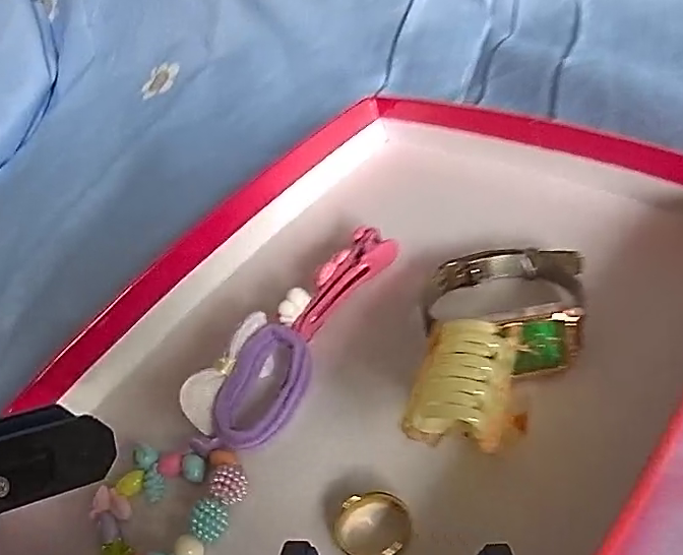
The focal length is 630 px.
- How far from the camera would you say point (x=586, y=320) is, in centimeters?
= 20.3
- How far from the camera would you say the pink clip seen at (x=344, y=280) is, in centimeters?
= 24.3
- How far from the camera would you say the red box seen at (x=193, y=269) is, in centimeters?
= 27.6
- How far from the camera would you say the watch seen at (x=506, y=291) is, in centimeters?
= 22.6
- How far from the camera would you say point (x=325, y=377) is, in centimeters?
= 22.1
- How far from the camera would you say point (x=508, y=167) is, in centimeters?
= 28.1
